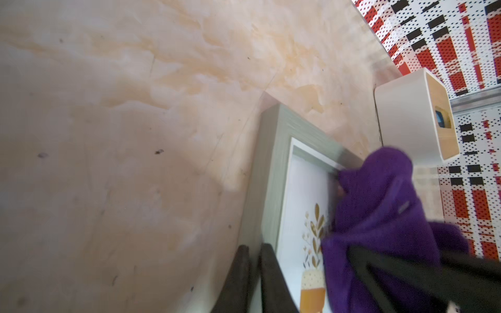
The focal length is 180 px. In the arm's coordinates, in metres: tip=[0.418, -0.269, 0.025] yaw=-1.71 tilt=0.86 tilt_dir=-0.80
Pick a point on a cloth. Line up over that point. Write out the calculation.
Cloth: at (379, 216)
Where the gripper would land: (250, 252)
Offset right in the image ≈ 0.093 m
Offset up in the image ≈ 0.013 m
Image right, in the arm's axes = (cos(yaw), sin(yaw)) = (cos(-1.71), sin(-1.71)) = (-0.139, -0.990)
Image up, in the arm's axes = (-sin(yaw), cos(yaw)) = (0.990, -0.139)
Move = offset right * image right + offset up * image up = 0.093 * (-0.139, -0.990) + 0.013 * (0.990, -0.139) = (0.000, -0.094) m
Target = tip + move = (0.418, -0.269) + (0.000, -0.094) = (0.418, -0.363) m
Length of the move = sqrt(0.000^2 + (-0.094)^2) = 0.094 m
Lined up to begin with (within 0.02 m)? 0.094 >= 0.02, so no
